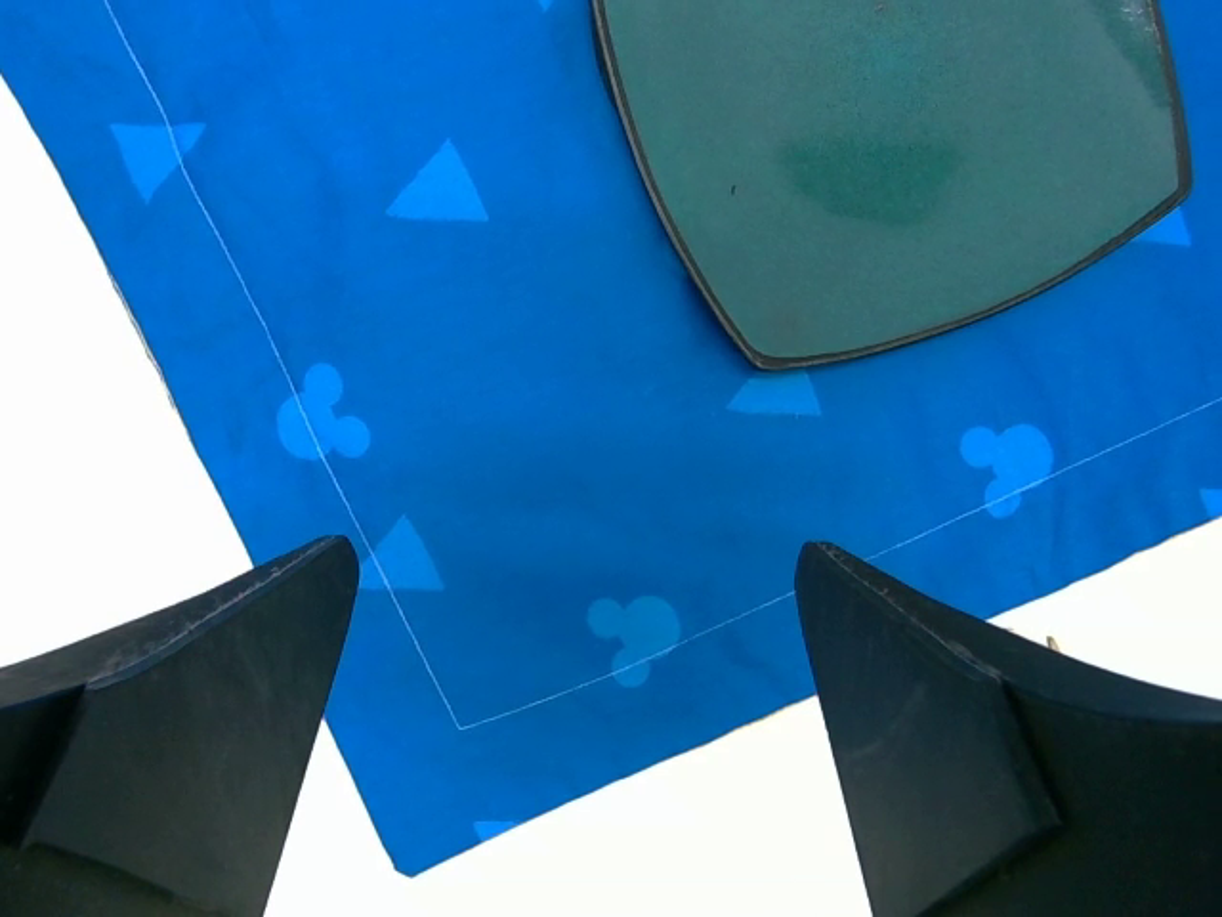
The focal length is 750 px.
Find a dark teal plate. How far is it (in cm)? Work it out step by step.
Pixel: (898, 174)
Opposite edges: (646, 184), (1188, 184)
Span in the image = 1188 - 646 = 542 px
True span: about 18.8 cm
Distance from the camera = focal length * true span / span in the image = 750 * 18.8 / 542 = 26.0 cm
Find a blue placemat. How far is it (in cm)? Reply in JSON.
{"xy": [497, 383], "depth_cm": 27.2}
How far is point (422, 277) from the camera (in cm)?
26.7
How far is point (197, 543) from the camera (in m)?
0.28
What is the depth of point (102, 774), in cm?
7.5
